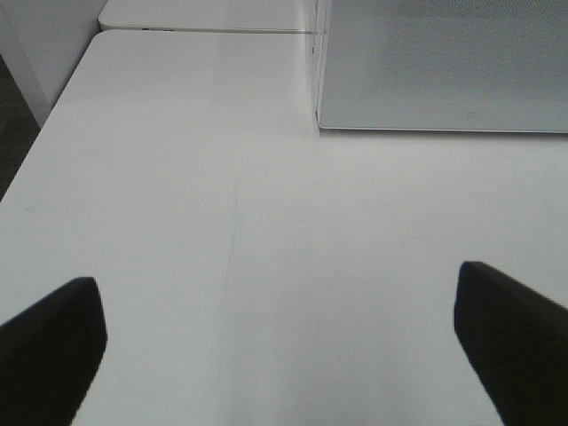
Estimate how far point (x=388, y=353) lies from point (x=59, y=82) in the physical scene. 20.9 inches
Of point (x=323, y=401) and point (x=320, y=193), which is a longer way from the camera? point (x=320, y=193)
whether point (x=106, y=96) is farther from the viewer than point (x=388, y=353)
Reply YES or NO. YES
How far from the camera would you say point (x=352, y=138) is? 21.2 inches
